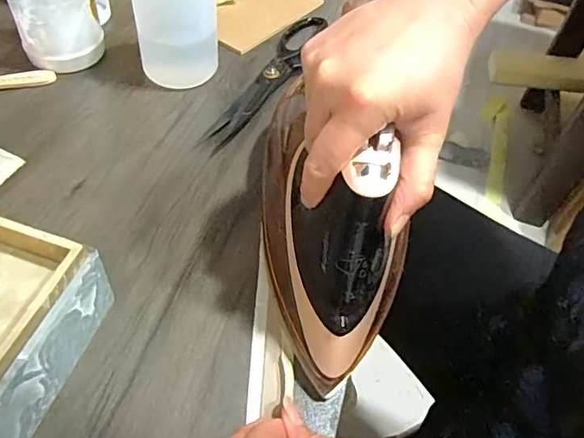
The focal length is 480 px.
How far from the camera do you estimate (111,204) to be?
1.235 feet

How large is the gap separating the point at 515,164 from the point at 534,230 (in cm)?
20.8

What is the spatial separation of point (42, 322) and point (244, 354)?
0.12 meters

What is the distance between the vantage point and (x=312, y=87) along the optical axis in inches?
9.92

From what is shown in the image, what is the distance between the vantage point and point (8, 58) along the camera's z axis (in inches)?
18.70

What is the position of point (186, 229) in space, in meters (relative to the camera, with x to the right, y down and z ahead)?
(-0.082, 0.006, 0.371)

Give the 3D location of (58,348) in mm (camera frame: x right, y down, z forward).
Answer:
(-130, 71, 273)

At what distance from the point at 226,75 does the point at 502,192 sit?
113.4 cm

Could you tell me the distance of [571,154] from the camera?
3.758 feet

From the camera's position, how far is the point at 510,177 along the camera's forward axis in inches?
55.81

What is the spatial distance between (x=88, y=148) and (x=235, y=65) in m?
0.18

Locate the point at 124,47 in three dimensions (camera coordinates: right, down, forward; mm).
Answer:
(-184, -189, 507)

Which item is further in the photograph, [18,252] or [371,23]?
[18,252]

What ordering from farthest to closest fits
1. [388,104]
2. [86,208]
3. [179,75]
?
[179,75], [86,208], [388,104]

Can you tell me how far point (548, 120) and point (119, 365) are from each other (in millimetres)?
1478

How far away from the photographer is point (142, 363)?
0.30 metres

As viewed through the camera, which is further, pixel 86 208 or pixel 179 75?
pixel 179 75

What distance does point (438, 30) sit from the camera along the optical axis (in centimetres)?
25.3

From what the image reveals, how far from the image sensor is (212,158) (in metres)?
0.41

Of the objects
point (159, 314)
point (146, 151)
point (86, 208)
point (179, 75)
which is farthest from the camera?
point (179, 75)

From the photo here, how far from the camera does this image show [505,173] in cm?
142.3

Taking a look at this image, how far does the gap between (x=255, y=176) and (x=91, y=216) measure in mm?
133
